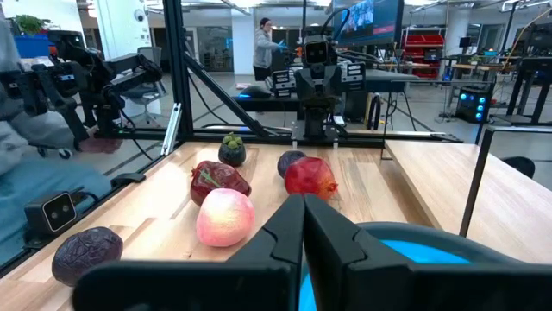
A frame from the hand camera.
Right now, the large red fruit at column 309, row 178 is 12.9 in from the gripper tips.
